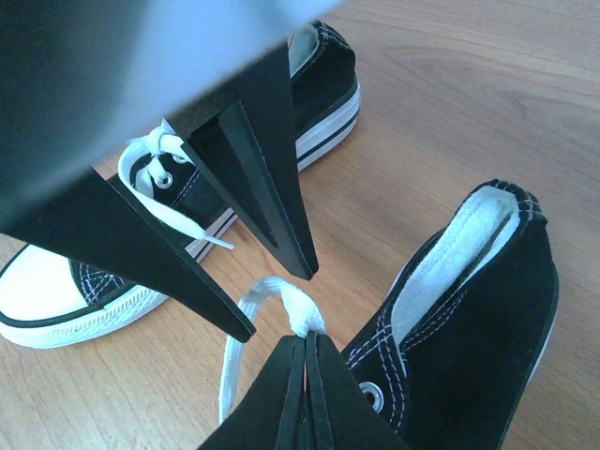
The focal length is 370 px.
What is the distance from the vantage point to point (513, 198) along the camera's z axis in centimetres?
12.9

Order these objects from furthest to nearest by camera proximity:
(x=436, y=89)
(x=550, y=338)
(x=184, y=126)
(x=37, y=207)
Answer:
(x=436, y=89) → (x=550, y=338) → (x=184, y=126) → (x=37, y=207)

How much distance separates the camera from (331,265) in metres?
0.20

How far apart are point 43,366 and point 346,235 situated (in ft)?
0.62

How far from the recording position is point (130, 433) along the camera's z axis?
0.599 ft

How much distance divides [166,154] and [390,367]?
15.9cm

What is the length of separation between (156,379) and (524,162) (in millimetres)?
238

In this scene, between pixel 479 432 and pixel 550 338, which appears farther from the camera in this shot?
pixel 550 338

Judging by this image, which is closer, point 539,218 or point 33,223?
point 33,223

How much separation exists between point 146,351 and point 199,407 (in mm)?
45

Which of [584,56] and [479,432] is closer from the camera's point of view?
[479,432]

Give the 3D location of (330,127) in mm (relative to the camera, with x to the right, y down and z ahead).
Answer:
(18, -59, 226)

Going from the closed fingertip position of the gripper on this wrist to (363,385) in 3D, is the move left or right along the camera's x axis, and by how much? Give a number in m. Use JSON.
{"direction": "right", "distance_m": 0.019}

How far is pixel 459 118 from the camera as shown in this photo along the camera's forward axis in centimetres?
23.5

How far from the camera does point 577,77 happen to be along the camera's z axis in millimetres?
230

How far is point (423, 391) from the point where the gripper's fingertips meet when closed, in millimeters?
68

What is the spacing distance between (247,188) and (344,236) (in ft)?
0.31

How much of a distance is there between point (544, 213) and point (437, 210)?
0.178 ft

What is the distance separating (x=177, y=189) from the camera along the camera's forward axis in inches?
8.19

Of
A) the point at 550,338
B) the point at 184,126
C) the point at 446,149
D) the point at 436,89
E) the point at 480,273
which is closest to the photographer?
the point at 184,126

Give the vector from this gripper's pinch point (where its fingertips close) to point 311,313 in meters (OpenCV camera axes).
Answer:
(0.002, -0.011, -0.002)

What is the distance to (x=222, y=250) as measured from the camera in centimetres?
22.3

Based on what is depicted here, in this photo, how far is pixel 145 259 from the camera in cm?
8.2

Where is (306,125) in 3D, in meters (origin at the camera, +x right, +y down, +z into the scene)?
(0.003, -0.059, 0.219)

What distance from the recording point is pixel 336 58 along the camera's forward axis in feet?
0.70

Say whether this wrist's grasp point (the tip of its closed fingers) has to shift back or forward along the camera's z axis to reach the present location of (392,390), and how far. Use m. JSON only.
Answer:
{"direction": "forward", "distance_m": 0.019}

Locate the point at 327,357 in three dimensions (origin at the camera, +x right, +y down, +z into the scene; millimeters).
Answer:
(6, 28, 76)
